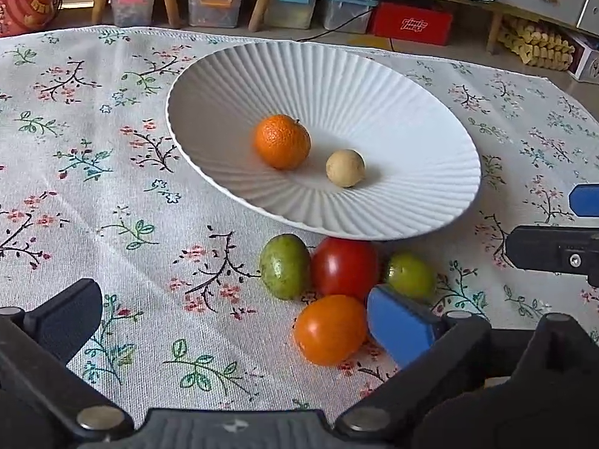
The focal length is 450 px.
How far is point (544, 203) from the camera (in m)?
0.307
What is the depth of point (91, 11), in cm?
118.3
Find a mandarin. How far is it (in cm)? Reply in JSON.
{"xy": [282, 142], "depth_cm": 26.9}
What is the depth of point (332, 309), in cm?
19.3
